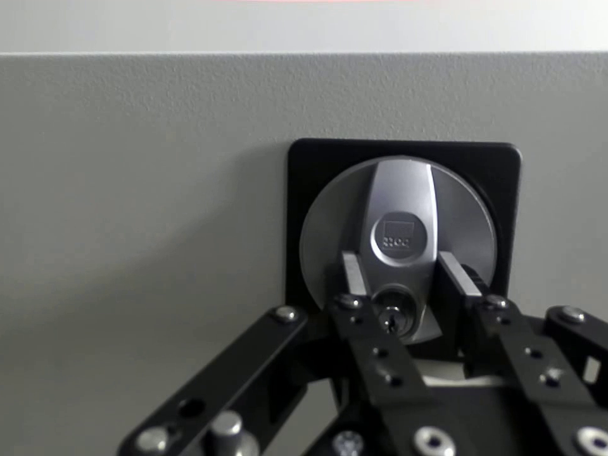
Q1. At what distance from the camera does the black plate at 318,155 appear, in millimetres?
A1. Approximately 186 millimetres.

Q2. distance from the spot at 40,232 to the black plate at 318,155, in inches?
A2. Approximately 5.7 inches.

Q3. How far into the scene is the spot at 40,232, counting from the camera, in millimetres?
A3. Approximately 219 millimetres.

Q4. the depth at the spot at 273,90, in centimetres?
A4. Approximately 19.4 centimetres.

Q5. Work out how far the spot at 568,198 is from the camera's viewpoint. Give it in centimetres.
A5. Approximately 18.9 centimetres.

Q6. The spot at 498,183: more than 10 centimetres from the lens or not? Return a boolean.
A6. True

